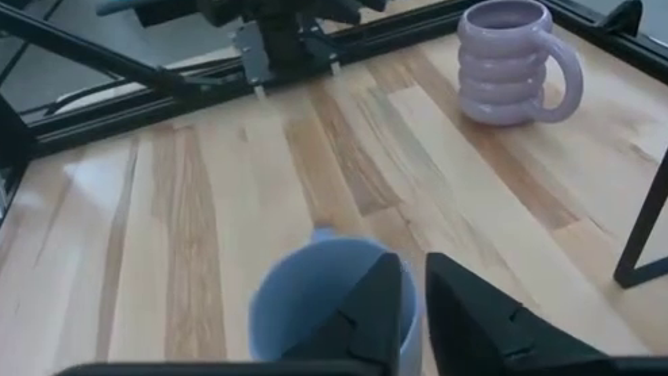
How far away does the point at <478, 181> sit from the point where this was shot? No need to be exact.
From the viewpoint of this photo, the point at <478, 181> is 40 cm away.

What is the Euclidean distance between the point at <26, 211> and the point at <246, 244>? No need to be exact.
A straight line from the point at <26, 211> to the point at <246, 244> would be 29 cm long.

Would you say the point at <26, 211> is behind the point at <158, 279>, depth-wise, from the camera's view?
yes

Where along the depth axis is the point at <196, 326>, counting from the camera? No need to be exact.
Along the camera's viewing axis, the point at <196, 326> is 35 cm out.

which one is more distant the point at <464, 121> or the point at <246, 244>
Of the point at <464, 121> and the point at <246, 244>, the one sitting further away is the point at <464, 121>.

